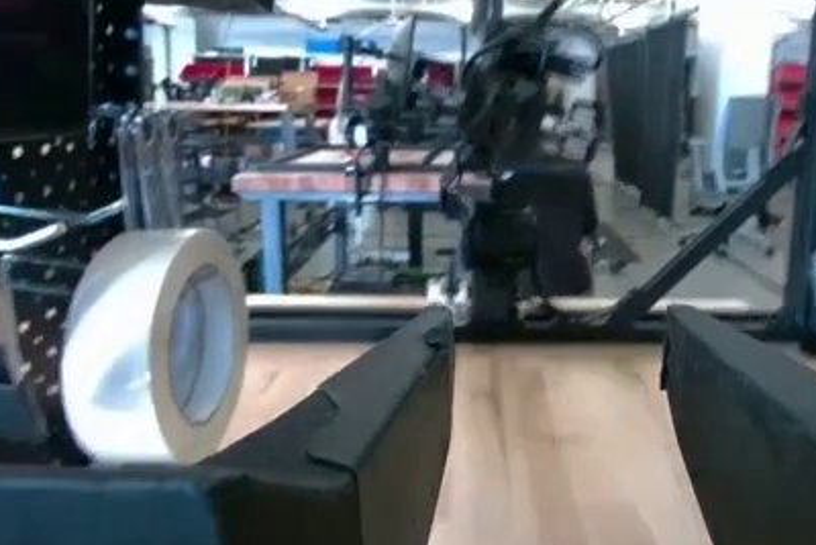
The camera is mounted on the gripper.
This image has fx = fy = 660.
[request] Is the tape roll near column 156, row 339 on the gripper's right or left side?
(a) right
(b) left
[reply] (b) left
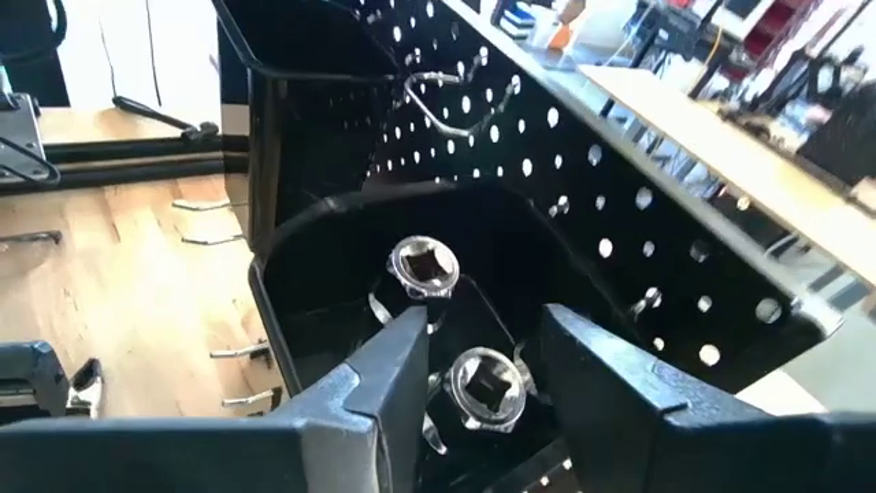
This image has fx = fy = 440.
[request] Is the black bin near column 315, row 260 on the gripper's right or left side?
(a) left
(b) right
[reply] (a) left
